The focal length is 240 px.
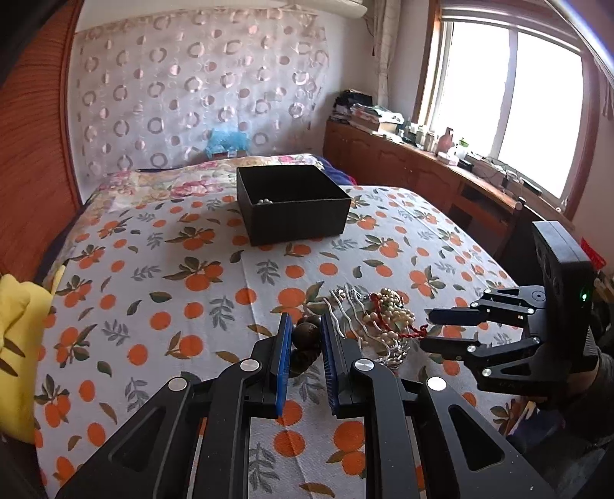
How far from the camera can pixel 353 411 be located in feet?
0.208

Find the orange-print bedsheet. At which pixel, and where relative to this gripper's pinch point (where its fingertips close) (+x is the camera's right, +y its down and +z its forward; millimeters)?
(173, 288), offset (-136, -7, 83)

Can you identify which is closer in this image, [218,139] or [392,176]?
[392,176]

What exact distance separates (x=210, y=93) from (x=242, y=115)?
0.368m

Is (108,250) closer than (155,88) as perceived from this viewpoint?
Yes

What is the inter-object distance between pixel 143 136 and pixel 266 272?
2047mm

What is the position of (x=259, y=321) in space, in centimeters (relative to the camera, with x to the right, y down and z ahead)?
(-4.2, 5.4, 20.3)

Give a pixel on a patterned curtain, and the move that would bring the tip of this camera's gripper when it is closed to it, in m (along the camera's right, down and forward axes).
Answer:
[192,88], offset (-0.925, -1.437, 1.236)

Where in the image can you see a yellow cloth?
(15, 337)

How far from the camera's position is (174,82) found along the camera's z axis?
125.5 centimetres

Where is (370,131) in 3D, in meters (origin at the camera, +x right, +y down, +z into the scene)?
(0.513, -1.040, 1.640)

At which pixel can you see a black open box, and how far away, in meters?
[292,203], 0.258 meters

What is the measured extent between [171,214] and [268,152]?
197.4cm

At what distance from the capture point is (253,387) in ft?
0.225

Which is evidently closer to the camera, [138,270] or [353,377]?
[353,377]

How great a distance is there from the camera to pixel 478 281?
0.290m

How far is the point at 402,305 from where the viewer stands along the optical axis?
9.05 inches

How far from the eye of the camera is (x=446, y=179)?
3.860ft

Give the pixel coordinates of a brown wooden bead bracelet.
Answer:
(307, 336)

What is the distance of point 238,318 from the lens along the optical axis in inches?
7.91

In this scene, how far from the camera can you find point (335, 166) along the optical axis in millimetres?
2142

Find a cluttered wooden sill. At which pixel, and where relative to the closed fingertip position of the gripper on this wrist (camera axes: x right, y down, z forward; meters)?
(441,157), offset (0.848, -0.684, 1.068)

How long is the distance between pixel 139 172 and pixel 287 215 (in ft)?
4.382
